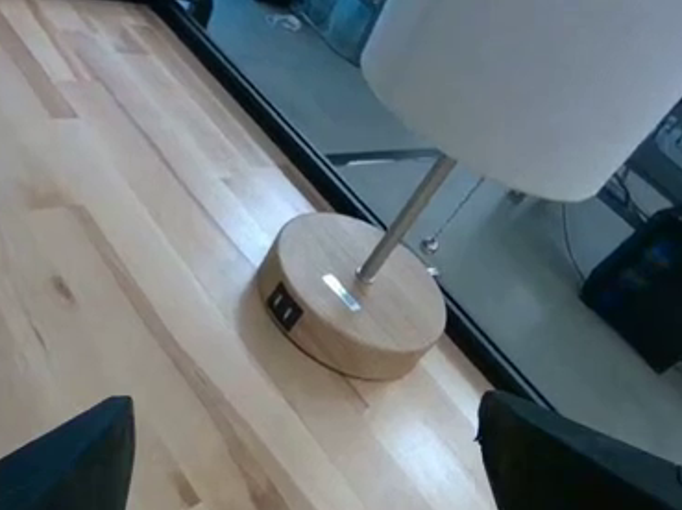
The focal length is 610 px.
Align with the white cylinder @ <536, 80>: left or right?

right

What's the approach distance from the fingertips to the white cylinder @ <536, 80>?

191 millimeters

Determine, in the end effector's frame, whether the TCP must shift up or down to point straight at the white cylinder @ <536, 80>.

up

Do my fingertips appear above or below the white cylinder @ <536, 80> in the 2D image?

below

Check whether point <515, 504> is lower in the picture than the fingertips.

yes

